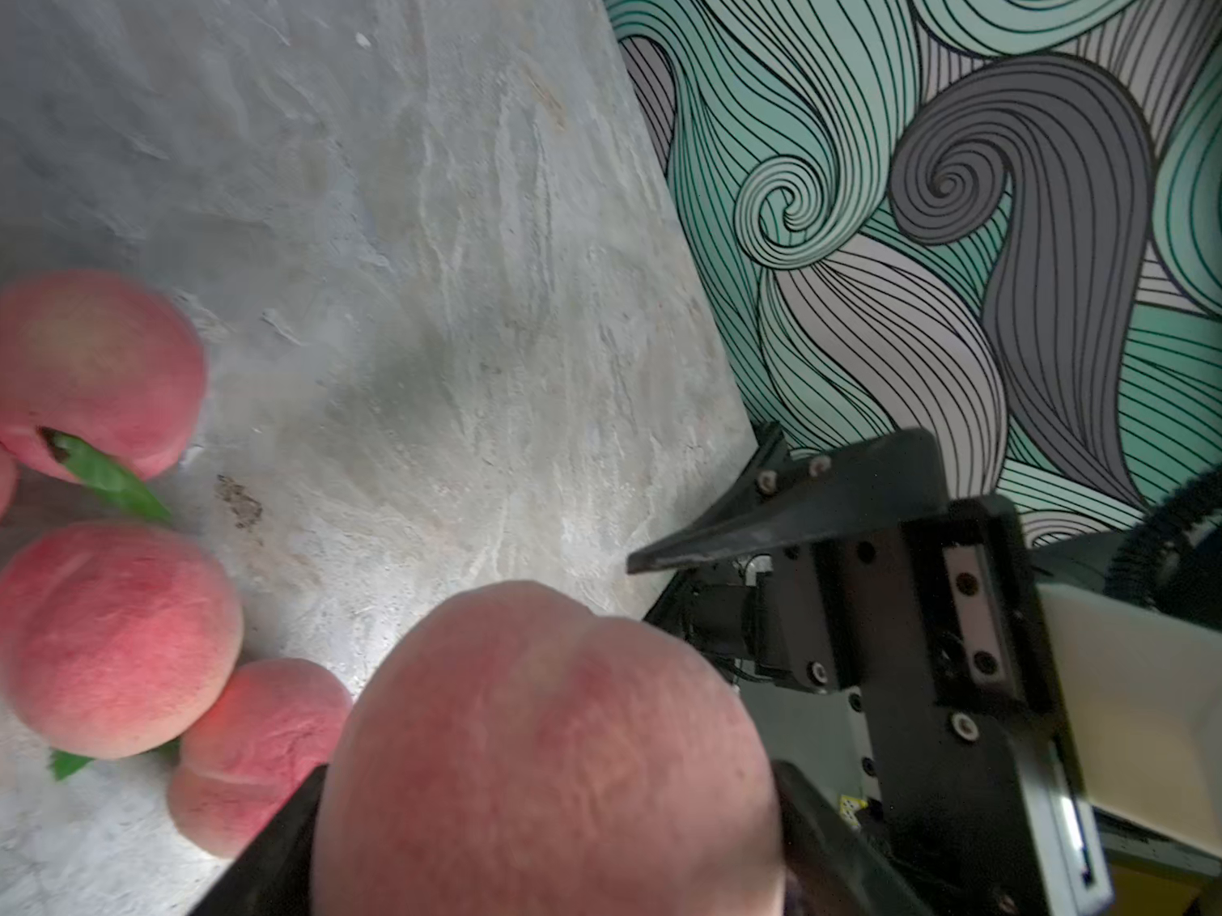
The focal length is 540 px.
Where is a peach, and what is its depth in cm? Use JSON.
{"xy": [546, 807], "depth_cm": 6.3}
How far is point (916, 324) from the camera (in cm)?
58.0
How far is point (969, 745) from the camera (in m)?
0.148
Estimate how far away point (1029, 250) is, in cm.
50.2
